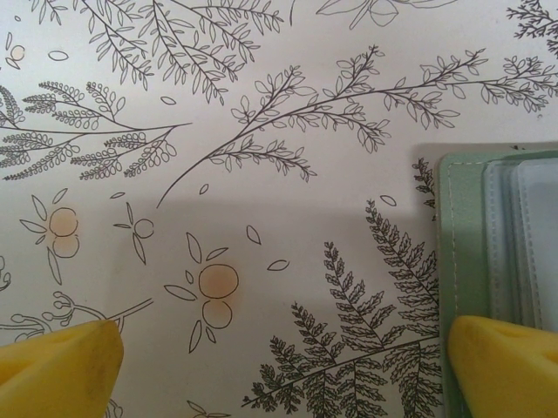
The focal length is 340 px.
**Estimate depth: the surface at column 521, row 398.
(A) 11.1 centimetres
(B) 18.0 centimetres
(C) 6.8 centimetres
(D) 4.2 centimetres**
C

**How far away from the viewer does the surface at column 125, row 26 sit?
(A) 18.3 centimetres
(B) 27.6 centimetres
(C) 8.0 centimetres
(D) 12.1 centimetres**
D

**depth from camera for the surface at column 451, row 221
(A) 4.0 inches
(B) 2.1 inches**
A

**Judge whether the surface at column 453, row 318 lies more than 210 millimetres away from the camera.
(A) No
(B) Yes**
A

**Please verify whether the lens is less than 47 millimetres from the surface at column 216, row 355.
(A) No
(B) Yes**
A

